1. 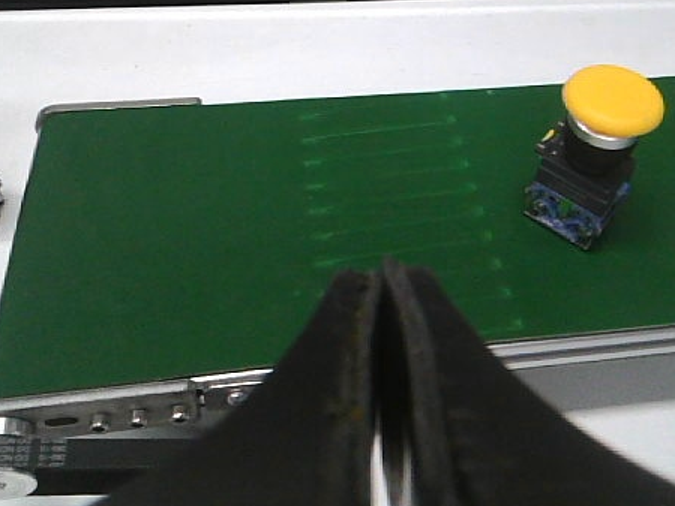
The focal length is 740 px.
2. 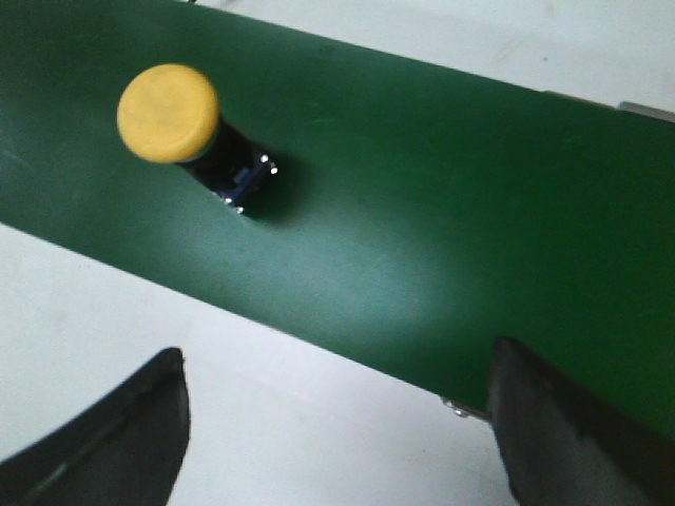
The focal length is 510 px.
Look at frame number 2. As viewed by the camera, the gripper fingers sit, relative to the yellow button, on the right.
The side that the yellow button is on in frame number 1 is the right.
